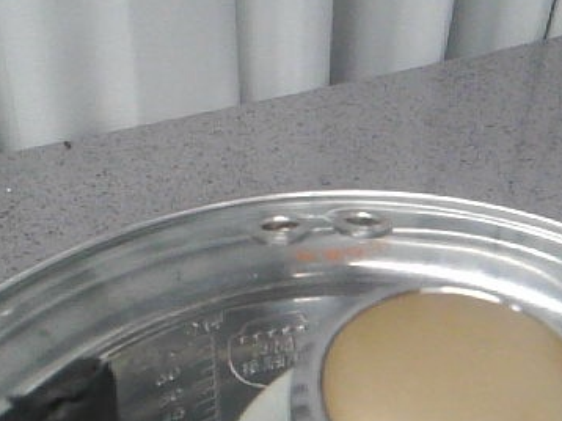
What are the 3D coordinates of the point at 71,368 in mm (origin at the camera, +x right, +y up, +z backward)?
(-28, -22, -109)

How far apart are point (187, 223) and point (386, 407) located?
0.437 feet

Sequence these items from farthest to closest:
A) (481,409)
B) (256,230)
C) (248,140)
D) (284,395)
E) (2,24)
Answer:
(248,140) → (2,24) → (256,230) → (284,395) → (481,409)

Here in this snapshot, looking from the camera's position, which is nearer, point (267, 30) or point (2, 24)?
point (2, 24)

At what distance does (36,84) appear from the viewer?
49.2cm

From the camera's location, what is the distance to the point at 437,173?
0.493 m

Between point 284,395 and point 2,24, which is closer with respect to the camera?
point 284,395

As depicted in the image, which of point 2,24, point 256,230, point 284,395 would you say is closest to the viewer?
point 284,395

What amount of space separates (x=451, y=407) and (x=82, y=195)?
395 millimetres

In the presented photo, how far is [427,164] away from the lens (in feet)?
1.645

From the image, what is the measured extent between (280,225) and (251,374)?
4.4cm

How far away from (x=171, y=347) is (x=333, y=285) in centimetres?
4.9

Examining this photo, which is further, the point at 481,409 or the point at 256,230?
the point at 256,230

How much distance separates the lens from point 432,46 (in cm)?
62.6

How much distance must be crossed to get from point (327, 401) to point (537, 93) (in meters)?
0.537

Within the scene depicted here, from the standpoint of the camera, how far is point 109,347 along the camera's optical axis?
209 mm

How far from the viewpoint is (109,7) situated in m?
0.474

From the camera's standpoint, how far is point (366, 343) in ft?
0.341

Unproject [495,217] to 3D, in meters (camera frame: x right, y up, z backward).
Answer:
(0.064, -0.002, -0.226)

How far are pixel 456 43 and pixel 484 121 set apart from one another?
13.7cm

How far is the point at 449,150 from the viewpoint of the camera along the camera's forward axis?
20.32 inches

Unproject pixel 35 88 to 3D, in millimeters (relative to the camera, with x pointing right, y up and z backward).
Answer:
(-150, 74, -494)

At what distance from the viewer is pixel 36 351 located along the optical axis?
0.650 feet
